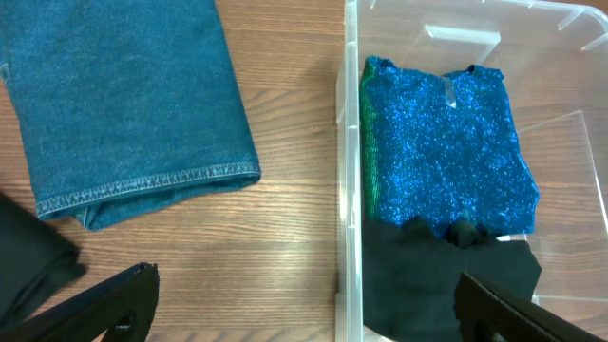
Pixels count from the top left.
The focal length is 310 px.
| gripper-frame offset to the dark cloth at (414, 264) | right by 4.4 inches, down by 6.0 inches, forward by 6.7 inches |
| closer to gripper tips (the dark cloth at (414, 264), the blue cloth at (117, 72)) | the dark cloth |
